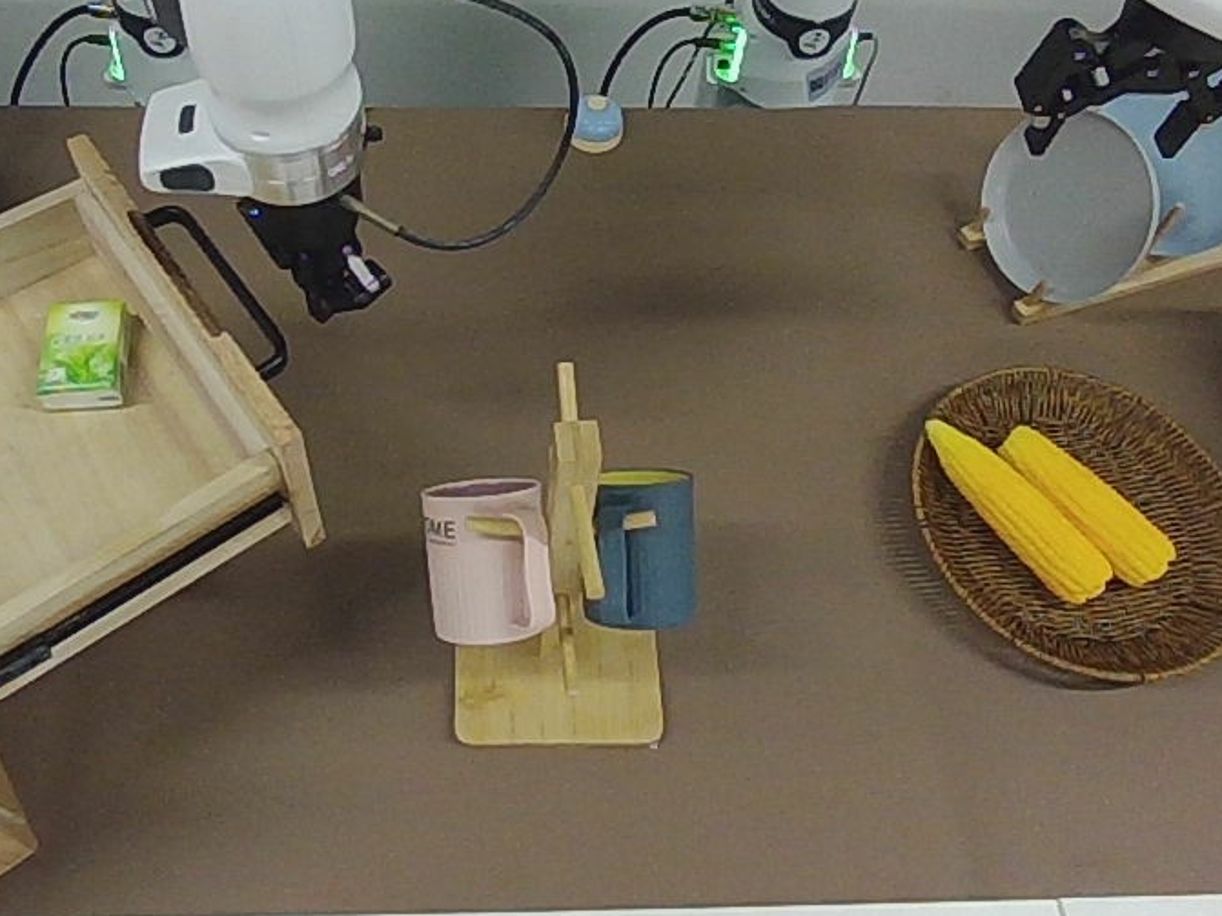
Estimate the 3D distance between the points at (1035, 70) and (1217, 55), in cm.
10.1
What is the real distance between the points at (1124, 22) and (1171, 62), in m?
0.045
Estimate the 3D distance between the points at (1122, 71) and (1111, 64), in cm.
1.1
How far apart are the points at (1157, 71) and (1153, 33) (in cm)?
3.7
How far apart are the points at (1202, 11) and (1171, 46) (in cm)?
8.1
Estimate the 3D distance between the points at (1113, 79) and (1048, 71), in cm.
4.1
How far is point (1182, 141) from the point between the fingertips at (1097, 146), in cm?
5.1
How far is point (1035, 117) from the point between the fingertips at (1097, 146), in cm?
6.2
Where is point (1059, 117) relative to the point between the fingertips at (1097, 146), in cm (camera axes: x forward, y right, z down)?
-4.5, -4.9, -1.2
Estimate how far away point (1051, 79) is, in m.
0.701
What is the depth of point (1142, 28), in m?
0.664
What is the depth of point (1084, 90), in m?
0.715
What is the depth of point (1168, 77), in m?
0.703
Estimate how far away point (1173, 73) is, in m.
0.700
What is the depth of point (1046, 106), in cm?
72.2
